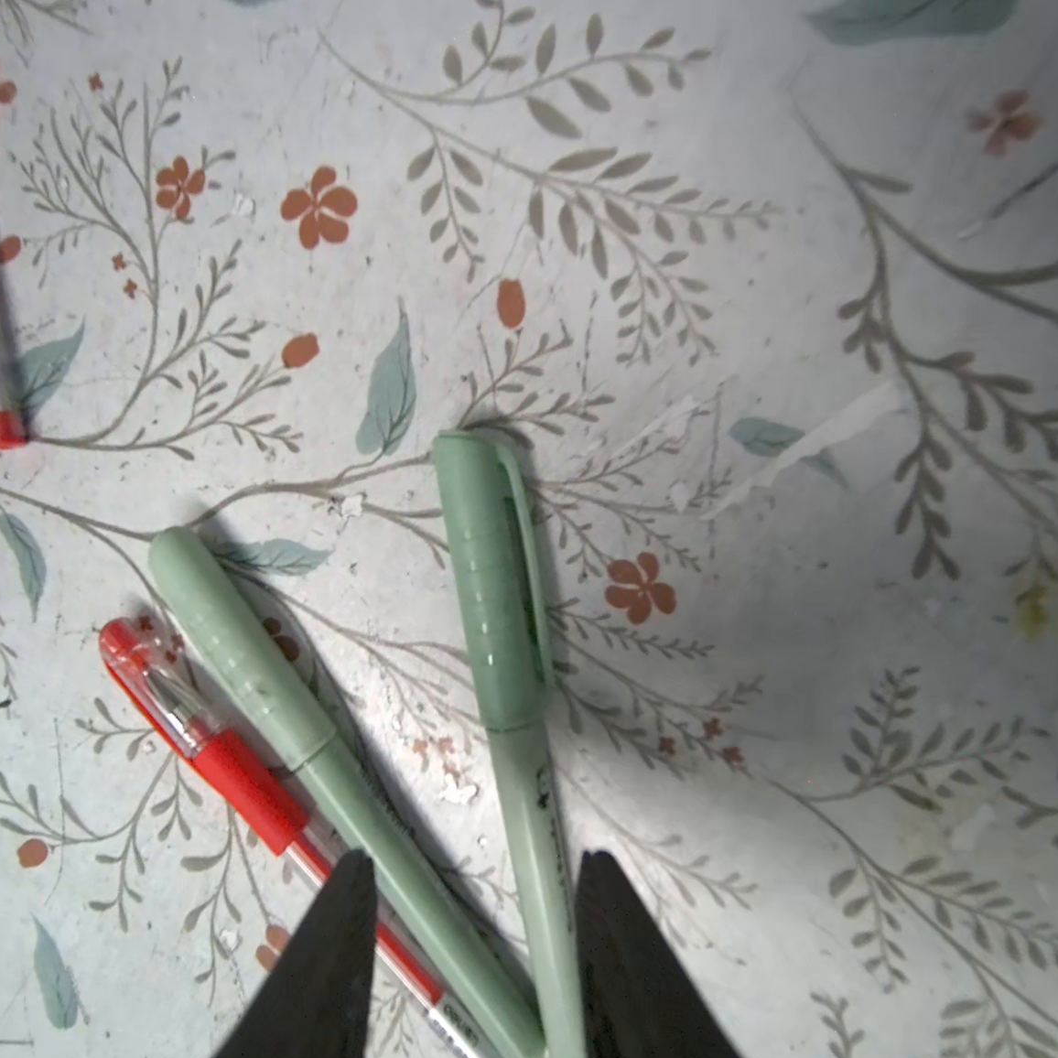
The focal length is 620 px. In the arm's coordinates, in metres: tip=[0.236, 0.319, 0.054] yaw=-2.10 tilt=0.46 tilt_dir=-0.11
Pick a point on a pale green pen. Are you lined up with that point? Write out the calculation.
Pale green pen: at (259, 680)
Spot straight below the gripper: (520, 796)
Offset right in the picture ≈ -0.058 m
Offset up in the picture ≈ 0.020 m
Picture right, in the arm's axes = (cos(yaw), sin(yaw)) = (cos(-2.10), sin(-2.10)) = (-0.505, -0.863)
Picture up, in the arm's axes = (-sin(yaw), cos(yaw)) = (0.863, -0.505)
Move = offset right * picture right + offset up * picture up = -0.058 * (-0.505, -0.863) + 0.020 * (0.863, -0.505) = (0.047, 0.040) m
New position = tip + move = (0.236, 0.319) + (0.047, 0.040) = (0.283, 0.359) m
Distance to move = sqrt(0.047^2 + 0.040^2) = 0.062 m
Lined up (within 0.02 m)? 0.062 >= 0.02, so no
